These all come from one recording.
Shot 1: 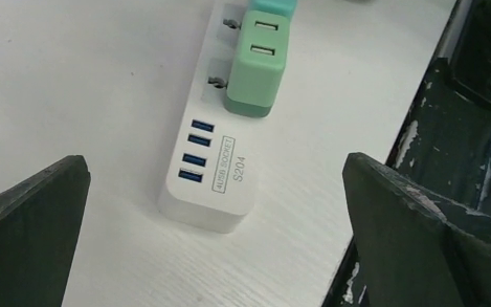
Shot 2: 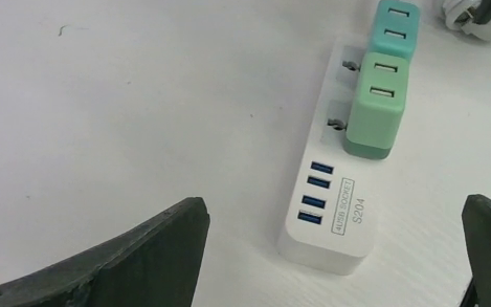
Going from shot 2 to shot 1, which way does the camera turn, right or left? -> right
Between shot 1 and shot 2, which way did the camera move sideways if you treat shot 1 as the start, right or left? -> left
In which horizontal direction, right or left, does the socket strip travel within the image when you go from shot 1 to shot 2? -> right
